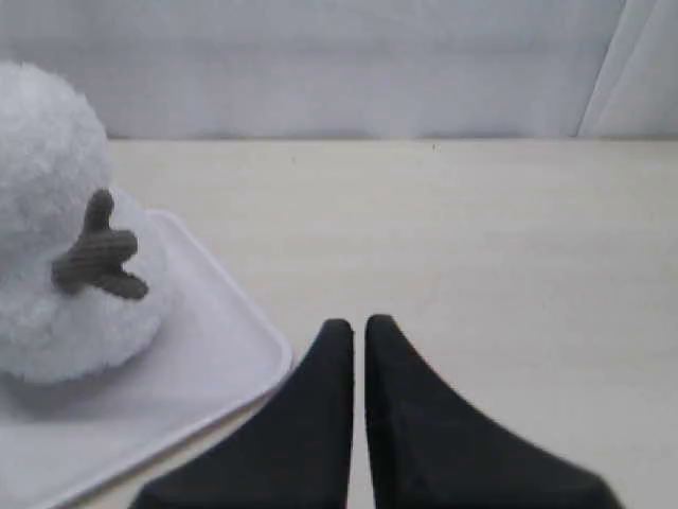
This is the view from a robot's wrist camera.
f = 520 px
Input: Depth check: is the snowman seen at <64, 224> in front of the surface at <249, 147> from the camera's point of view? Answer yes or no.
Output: Yes.
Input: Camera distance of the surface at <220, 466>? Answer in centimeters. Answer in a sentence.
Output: Measured from the camera, the surface at <220, 466> is 6.1 centimeters away.
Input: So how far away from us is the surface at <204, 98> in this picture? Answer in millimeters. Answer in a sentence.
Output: The z-distance from the camera to the surface at <204, 98> is 661 millimeters.
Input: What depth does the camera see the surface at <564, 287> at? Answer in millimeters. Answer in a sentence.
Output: The range from the camera to the surface at <564, 287> is 446 millimeters.
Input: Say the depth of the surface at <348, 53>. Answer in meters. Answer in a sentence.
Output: The surface at <348, 53> has a depth from the camera of 0.633 meters.
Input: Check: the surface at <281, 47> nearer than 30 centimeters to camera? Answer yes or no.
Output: No.
